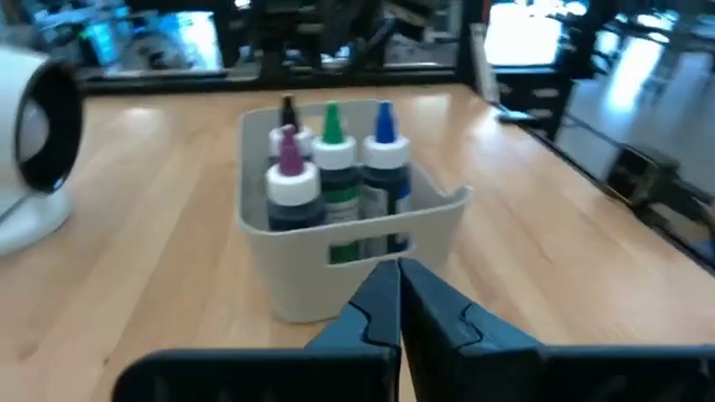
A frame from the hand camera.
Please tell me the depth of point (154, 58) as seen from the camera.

About 3.01 meters

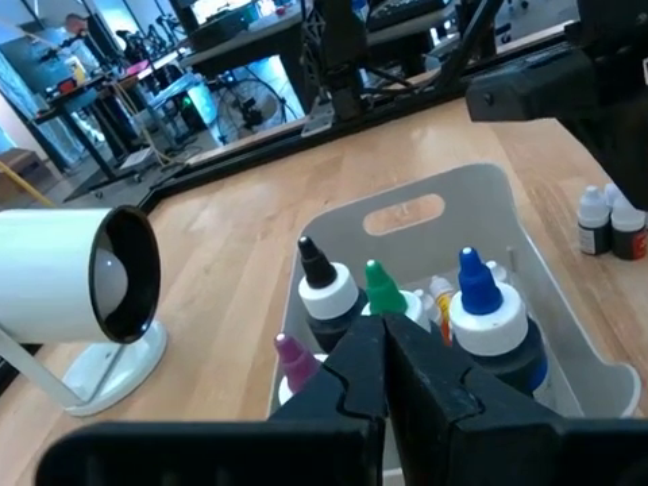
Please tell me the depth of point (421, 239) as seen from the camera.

About 0.31 meters

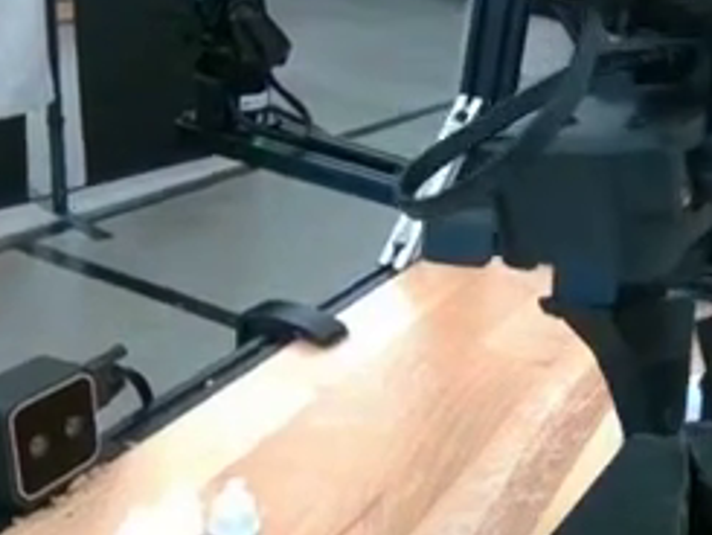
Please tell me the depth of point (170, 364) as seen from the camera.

About 2.16 meters

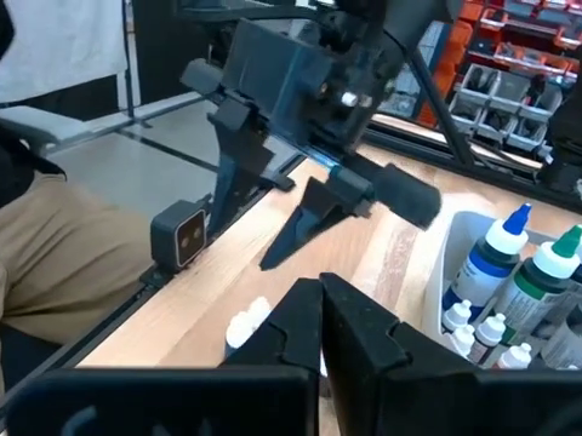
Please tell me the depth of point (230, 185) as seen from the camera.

About 0.26 meters

